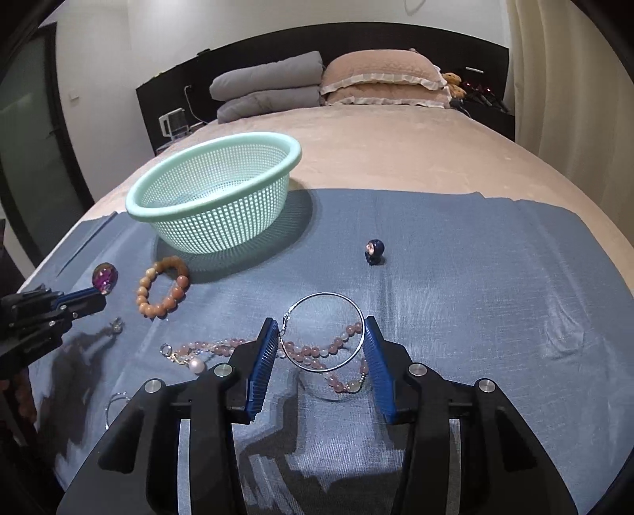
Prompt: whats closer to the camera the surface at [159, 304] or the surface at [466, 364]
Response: surface at [466, 364]

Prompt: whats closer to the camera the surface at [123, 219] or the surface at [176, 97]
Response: surface at [123, 219]

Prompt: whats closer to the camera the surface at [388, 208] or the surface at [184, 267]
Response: surface at [184, 267]

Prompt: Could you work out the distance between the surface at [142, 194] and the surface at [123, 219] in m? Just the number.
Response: 0.222

